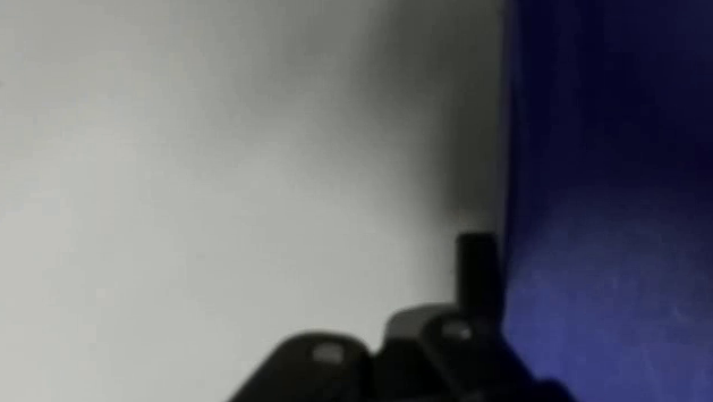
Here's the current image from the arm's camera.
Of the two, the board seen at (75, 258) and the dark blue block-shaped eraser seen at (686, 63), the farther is the board.
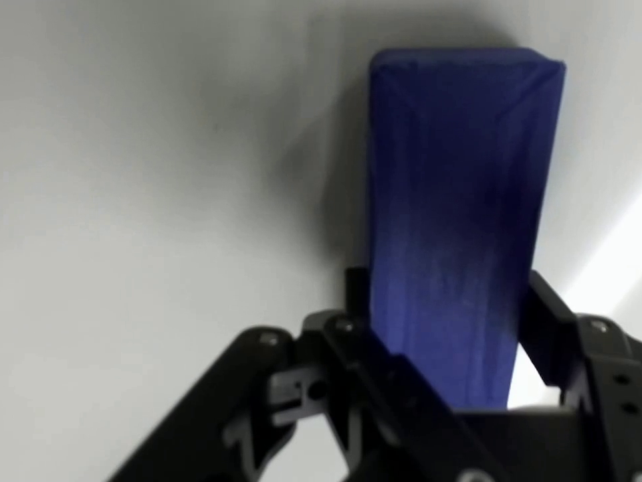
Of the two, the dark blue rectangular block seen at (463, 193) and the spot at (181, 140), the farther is the spot at (181, 140).
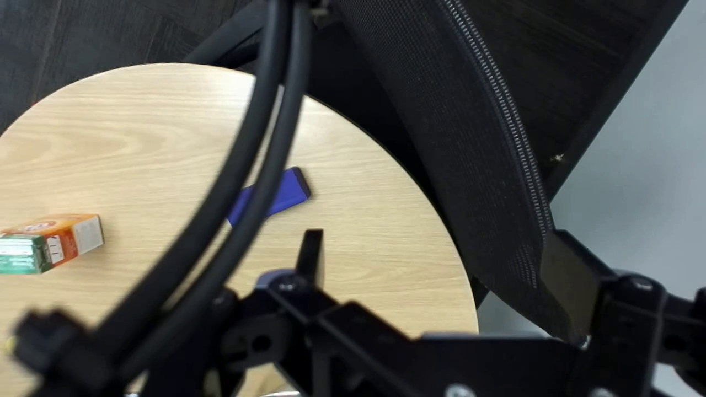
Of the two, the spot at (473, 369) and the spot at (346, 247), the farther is the spot at (346, 247).
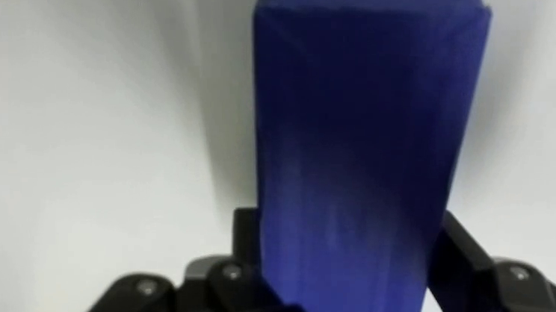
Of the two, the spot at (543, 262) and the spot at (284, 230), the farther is the spot at (543, 262).
